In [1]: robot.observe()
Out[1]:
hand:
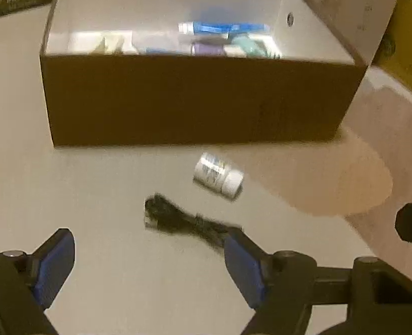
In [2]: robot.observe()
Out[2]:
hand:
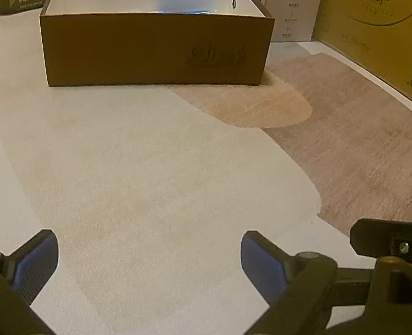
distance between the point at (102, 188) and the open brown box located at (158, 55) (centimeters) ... 22.6
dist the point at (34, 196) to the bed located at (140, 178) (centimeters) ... 12.1
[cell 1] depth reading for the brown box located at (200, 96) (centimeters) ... 36.1
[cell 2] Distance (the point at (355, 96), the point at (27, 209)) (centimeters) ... 54.5
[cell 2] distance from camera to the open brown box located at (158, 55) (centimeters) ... 52.4
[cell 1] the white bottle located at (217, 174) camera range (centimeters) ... 36.7
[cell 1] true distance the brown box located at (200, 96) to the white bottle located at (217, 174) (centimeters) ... 7.7
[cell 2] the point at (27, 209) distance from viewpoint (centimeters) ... 36.6
